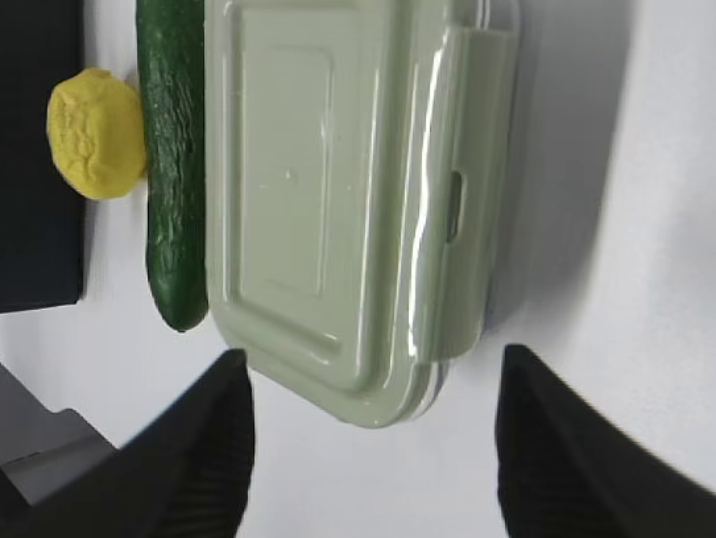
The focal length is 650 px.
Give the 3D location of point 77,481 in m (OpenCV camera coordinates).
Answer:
(-0.033, 0.025, 0.078)

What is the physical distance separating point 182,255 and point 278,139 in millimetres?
120

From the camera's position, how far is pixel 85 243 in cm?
44.5

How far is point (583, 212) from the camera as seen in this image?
0.613 feet

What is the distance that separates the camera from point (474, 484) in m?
0.236

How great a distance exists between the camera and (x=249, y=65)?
19.3 cm

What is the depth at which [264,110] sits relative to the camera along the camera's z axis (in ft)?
0.628

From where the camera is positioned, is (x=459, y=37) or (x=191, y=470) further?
(x=459, y=37)

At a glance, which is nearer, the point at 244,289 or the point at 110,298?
the point at 244,289

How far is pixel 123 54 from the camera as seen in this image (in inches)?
14.34

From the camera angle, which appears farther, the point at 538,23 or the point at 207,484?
the point at 538,23

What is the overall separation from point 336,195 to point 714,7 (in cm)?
10.3

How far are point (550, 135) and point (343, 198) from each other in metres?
0.067

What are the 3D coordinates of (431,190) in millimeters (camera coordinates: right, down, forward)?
(18, -19, 157)

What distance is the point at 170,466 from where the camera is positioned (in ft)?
0.265

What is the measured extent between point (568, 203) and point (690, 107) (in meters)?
0.041

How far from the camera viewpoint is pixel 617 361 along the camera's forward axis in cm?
18.8
